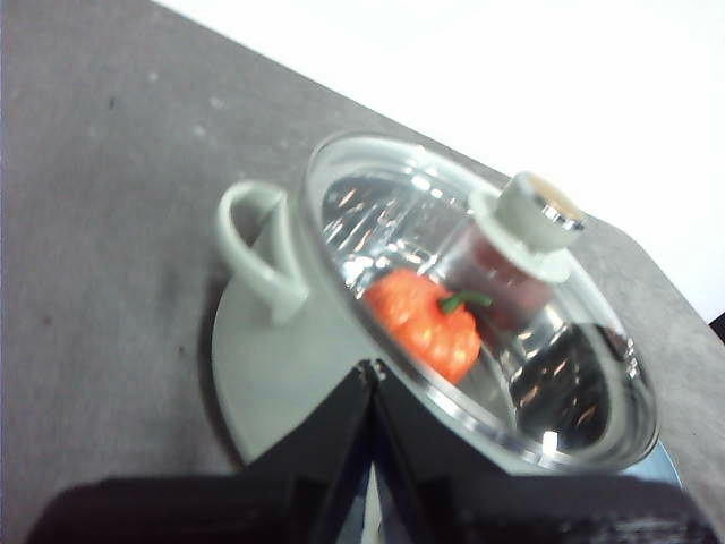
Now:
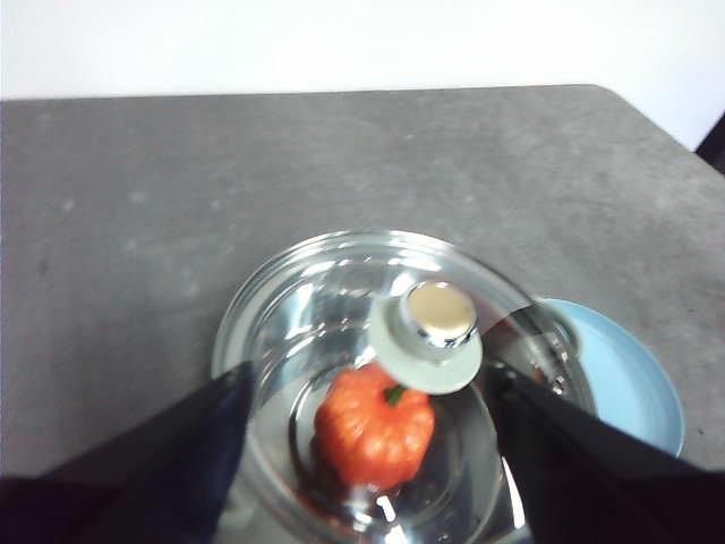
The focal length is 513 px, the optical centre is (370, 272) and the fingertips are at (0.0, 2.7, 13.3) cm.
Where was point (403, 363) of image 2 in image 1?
[503, 237]
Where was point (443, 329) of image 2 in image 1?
[556, 208]
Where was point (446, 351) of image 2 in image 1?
[551, 232]
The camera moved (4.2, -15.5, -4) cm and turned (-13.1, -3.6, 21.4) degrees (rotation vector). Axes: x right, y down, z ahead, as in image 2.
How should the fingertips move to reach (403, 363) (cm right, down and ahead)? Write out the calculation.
Same point in image 1: (503, 237)
Lens distortion: small
Corrected for the turn = (503, 237) rotated by (13.1, 3.6, -21.4) degrees = (499, 59)
Parallax in y = 59 - 363 = -304 px
Pixels from centre = 59 - 272 = -213 px
Depth = (focal length * move down - pixels from centre * move ahead) / parallax = (513 * (-15.5) - (-213) * (-4)) / (-304) = (-7951.5 - 852) / (-304) = -8803.5 / (-304) = 29.0 cm
Right of the camera = (x - centre x) * depth / focal length = (403 - 370) * 29.0 / 513 = 1.9 cm
Down from the camera = (y - centre y) * depth / focal length = (363 - 272) * 29.0 / 513 = 5.1 cm
From the fingertips = (right, down, depth) - fingertips = (1.9, 5.1, 29.0) - (0.0, 2.7, 13.3) = (1.9, 2.4, 15.7) cm
Between the fingers? no
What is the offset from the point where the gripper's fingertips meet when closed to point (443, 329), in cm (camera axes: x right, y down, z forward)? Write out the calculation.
Same point in image 1: (556, 208)
Lens distortion: small
Corrected for the turn = (556, 208) rotated by (13.1, 3.6, -21.4) degrees = (545, 4)
Parallax in y = 4 - 329 = -325 px
Pixels from centre = 4 - 272 = -268 px
Depth = (focal length * move down - pixels from centre * move ahead) / parallax = (513 * (-15.5) - (-268) * (-4)) / (-325) = (-7951.5 - 1072) / (-325) = -9023.5 / (-325) = 27.8 cm
Right of the camera = (x - centre x) * depth / focal length = (443 - 370) * 27.8 / 513 = 4.0 cm
Down from the camera = (y - centre y) * depth / focal length = (329 - 272) * 27.8 / 513 = 3.1 cm
From the fingertips = (right, down, depth) - fingertips = (4.0, 3.1, 27.8) - (0.0, 2.7, 13.3) = (4.0, 0.4, 14.5) cm
Between the fingers? no
